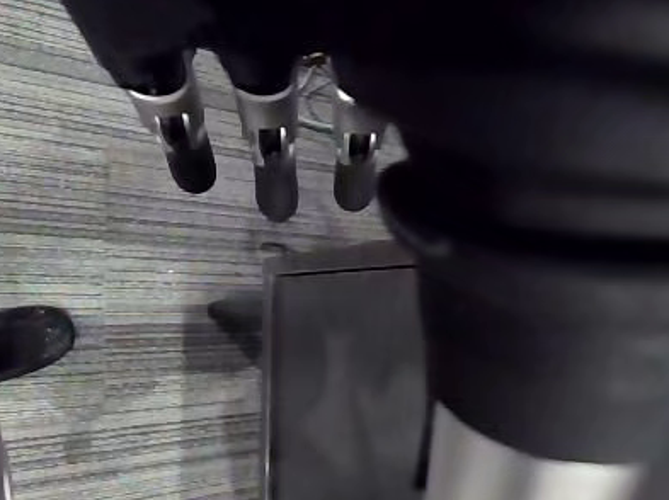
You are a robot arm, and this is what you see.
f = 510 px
| point [237, 262] camera distance | 61.8 centimetres |
| camera range to point [576, 403] | 7.1 centimetres |
| camera-to-point [254, 123] distance | 14.0 centimetres |
| nearer item, point [237, 233] vs point [428, 298] | point [428, 298] |
| camera-to-point [593, 403] distance | 7.0 centimetres |
| point [445, 70] z-depth | 6.3 centimetres |
| point [593, 403] to point [428, 298] straight line | 2.7 centimetres |
